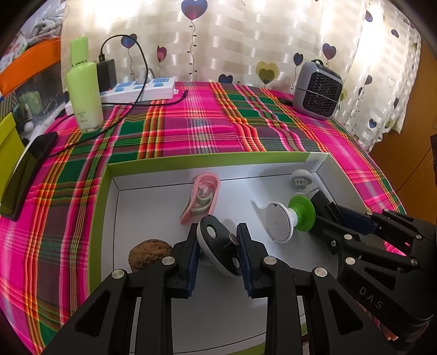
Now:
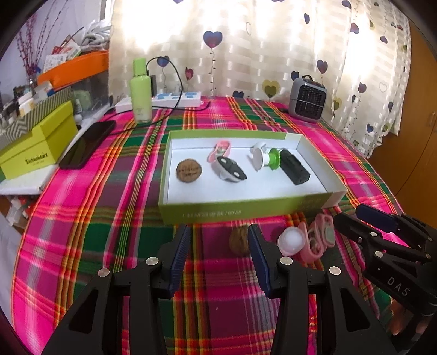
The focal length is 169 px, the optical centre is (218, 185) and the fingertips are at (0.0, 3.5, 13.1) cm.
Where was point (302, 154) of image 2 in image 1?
[324, 180]
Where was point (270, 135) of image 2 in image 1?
[284, 156]
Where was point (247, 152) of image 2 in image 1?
[249, 192]
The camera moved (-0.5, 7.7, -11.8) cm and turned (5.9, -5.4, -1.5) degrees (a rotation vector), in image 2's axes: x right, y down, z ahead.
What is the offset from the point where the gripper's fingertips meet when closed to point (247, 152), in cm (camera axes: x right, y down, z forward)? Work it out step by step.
In image 1: (249, 192)
Lens distortion: small
Corrected for the turn = (249, 192) rotated by (-5.9, 5.4, 1.5) degrees = (266, 211)
Parallax in y = 211 − 152 = 59 px
Pixels from centre = 211 − 185 = 26 px
Depth = (focal length × move down − pixels from centre × move ahead) ÷ parallax = (169 × 7.7 − 26 × (-11.8)) ÷ 59 = (1301.3 − (-306.8)) ÷ 59 = 1608.1 ÷ 59 = 27.3 cm
Right of the camera ≈ 4.8 cm
Down from the camera ≈ -5.5 cm
From the fingertips = (right, down, depth) − fingertips = (4.8, -5.5, 27.3) − (0.0, 3.5, 13.1) = (4.8, -9.0, 14.2) cm
Would the fingertips close on that exact spot? no
